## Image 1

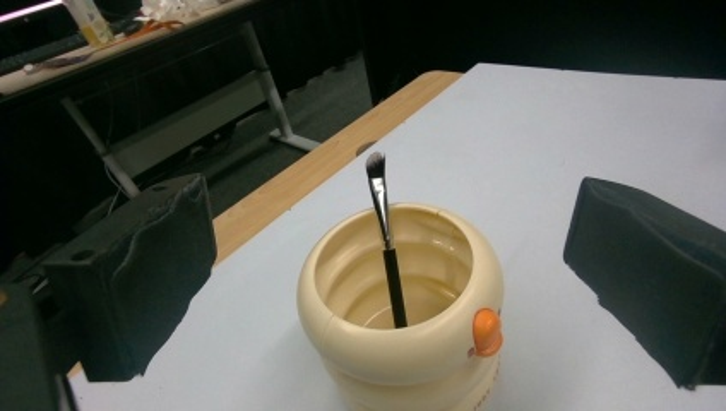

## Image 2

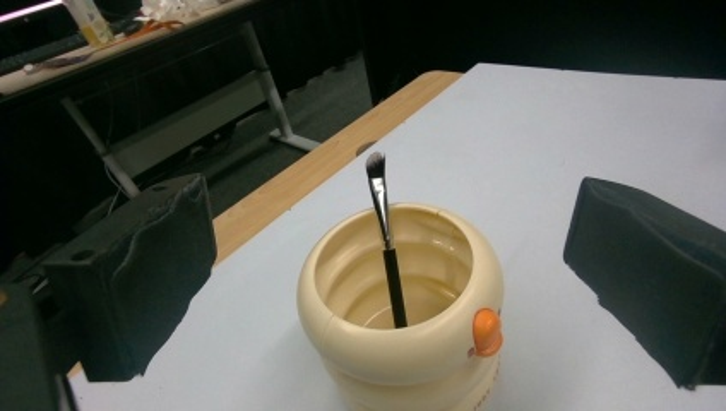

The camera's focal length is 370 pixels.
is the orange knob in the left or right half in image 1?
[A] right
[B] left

[A] right

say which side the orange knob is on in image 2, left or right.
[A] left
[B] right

[B] right

